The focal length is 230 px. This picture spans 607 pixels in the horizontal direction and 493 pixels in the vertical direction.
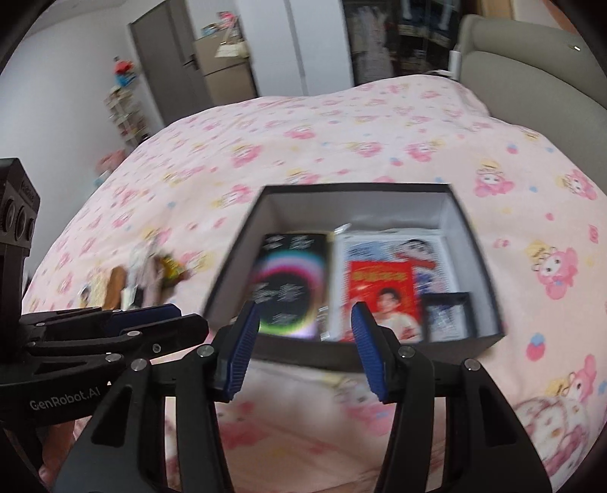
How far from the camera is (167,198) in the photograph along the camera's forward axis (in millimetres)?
531

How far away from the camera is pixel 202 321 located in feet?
0.411

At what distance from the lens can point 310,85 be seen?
5.226ft

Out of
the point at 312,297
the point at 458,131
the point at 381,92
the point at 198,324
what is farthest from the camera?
the point at 381,92

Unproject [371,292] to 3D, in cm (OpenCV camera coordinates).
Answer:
(8.7, 5.8, 27.7)

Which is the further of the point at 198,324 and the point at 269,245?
the point at 269,245

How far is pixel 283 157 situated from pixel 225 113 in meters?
0.668

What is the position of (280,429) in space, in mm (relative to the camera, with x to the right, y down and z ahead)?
(-22, 190, 187)

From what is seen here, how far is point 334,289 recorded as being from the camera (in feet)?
0.961

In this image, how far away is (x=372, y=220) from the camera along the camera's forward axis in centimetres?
37.0

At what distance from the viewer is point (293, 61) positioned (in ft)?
4.710

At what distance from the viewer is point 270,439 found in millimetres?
179

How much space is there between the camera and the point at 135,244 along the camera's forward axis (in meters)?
0.476

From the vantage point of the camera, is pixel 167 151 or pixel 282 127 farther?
pixel 167 151

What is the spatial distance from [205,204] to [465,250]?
537mm

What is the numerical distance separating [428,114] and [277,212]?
604 mm

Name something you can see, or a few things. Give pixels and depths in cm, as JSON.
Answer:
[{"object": "box", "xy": [466, 229], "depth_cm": 24.7}, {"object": "red card", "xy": [383, 295], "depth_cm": 27.1}]

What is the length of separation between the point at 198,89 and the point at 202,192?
8.092ft
